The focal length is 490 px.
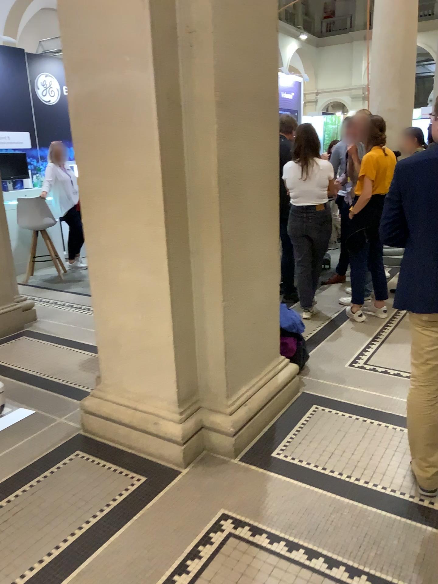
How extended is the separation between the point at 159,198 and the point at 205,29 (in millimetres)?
739

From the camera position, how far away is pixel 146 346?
96.8 inches

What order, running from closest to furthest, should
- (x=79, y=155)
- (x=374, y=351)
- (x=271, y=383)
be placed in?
1. (x=79, y=155)
2. (x=271, y=383)
3. (x=374, y=351)

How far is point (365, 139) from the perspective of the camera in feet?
13.2

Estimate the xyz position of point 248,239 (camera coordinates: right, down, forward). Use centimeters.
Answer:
(15, -27, 255)

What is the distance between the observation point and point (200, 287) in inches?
95.0

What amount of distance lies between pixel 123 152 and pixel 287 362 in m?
1.67

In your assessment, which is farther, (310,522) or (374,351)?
(374,351)

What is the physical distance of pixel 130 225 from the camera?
2.31 metres

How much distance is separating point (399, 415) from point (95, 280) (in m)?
1.86

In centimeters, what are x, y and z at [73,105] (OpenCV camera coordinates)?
(-70, -88, 230)

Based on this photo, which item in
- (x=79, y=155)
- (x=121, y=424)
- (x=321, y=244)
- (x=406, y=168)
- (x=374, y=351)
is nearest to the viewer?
(x=406, y=168)

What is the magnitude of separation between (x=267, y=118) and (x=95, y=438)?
6.38 ft

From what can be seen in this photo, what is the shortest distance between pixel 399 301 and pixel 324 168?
89.1 inches

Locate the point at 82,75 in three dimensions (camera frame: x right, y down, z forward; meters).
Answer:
(-0.63, -0.99, 2.24)

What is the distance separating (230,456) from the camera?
8.02 ft

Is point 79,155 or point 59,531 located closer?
point 59,531

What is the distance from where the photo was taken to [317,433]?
263cm

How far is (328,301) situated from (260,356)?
2.32m

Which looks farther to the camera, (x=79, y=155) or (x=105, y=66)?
(x=79, y=155)

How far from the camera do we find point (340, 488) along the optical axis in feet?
7.22

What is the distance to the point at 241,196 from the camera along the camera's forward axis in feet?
7.99

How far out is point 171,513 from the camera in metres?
2.09
